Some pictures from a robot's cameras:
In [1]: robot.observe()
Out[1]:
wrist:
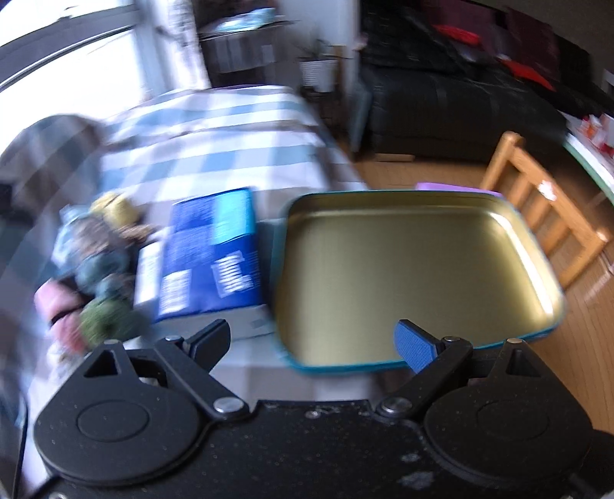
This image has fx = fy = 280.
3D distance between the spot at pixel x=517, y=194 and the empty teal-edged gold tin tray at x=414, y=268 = 23.1 cm
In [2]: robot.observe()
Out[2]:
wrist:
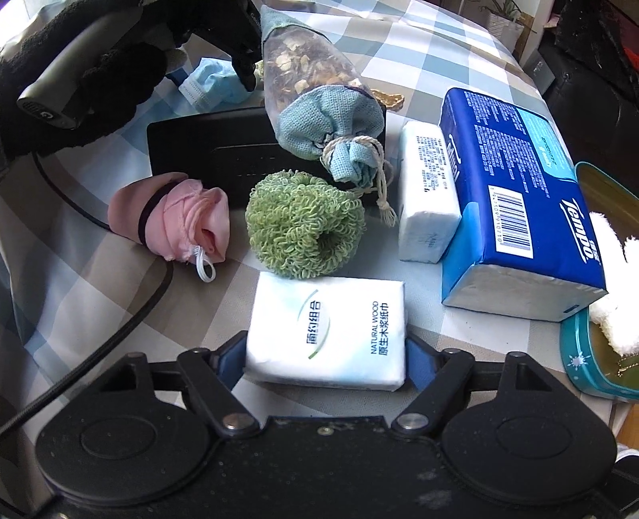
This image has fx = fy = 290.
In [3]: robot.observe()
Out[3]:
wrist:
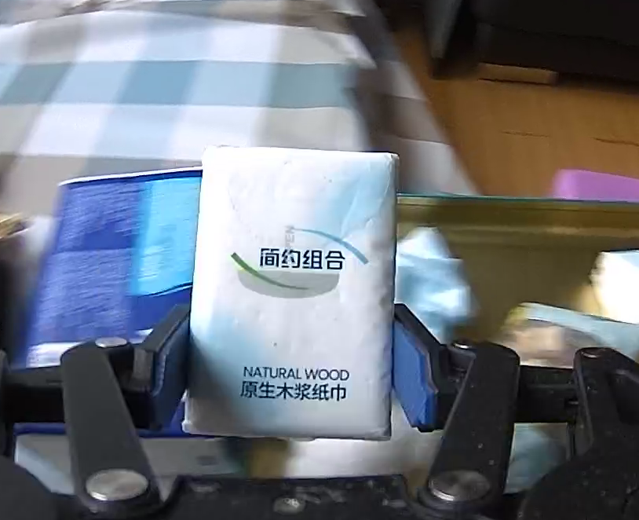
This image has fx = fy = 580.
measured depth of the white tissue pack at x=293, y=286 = 12.3 cm
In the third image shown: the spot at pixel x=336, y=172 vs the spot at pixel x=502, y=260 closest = The spot at pixel x=336, y=172
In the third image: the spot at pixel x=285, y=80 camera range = 44.5 cm
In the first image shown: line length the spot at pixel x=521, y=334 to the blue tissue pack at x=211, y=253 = 30.6 cm
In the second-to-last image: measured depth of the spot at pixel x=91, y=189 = 18.8 cm
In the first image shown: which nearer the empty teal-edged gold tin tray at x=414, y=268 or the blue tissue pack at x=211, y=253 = The blue tissue pack
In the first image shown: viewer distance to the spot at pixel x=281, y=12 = 84.6 cm
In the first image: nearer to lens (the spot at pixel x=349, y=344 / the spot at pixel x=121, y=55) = The spot at pixel x=349, y=344
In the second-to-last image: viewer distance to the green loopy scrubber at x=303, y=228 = 12.4 cm
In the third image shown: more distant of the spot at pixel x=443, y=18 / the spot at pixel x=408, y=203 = The spot at pixel x=443, y=18
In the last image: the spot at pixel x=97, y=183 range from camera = 30.2 cm
